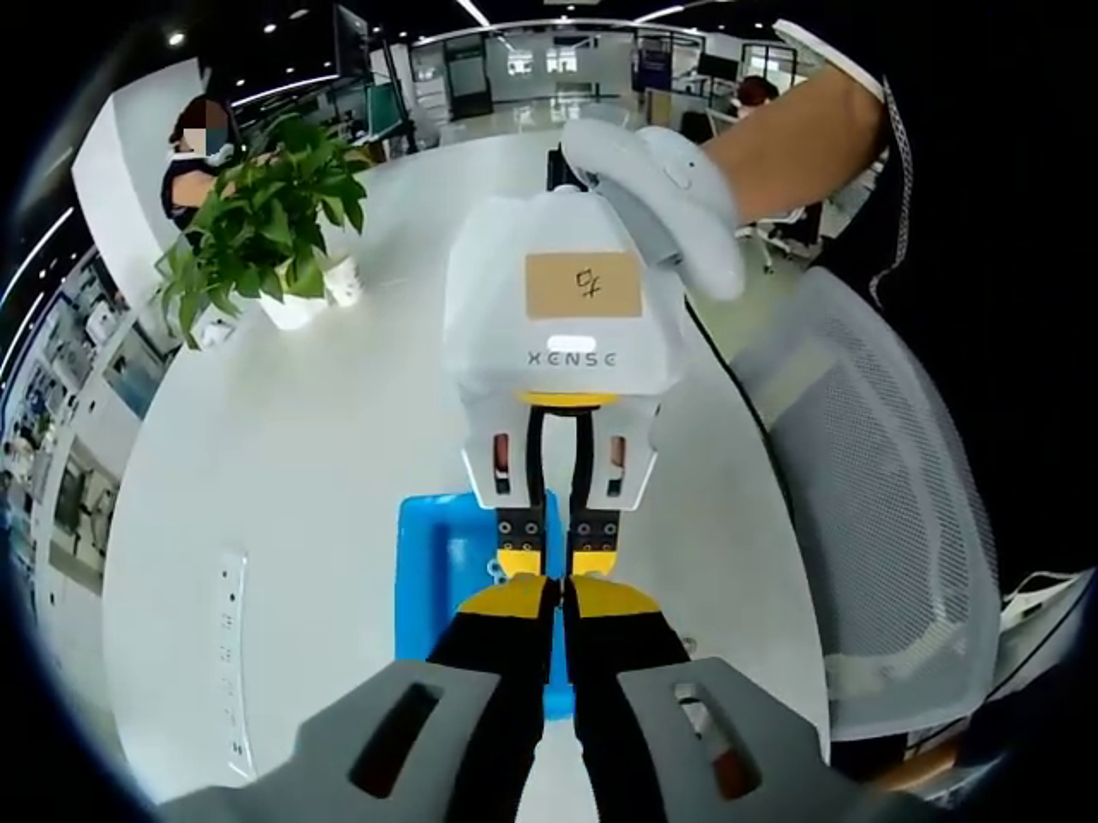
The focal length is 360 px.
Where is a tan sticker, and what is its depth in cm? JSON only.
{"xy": [596, 283], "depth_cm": 7.6}
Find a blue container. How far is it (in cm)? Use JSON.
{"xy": [448, 564], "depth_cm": 27.5}
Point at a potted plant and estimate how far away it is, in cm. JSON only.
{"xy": [261, 258], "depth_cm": 33.6}
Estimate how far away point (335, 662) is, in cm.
21.9
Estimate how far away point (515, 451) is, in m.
0.152
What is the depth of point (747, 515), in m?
0.284
